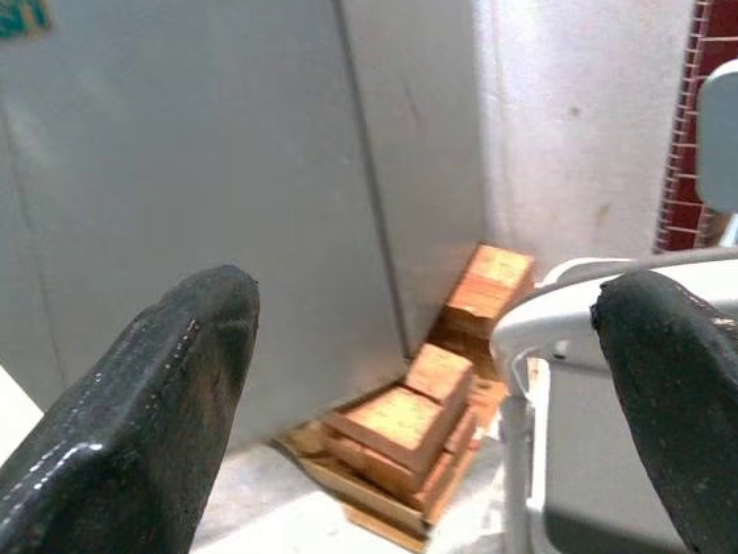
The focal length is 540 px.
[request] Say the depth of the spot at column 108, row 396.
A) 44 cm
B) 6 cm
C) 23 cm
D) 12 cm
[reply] B
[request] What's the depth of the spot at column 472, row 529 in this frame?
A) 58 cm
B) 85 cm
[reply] B
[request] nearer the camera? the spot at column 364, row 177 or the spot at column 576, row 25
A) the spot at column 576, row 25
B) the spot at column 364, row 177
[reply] B
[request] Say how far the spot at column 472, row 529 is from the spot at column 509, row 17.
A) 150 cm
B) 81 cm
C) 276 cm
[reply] B
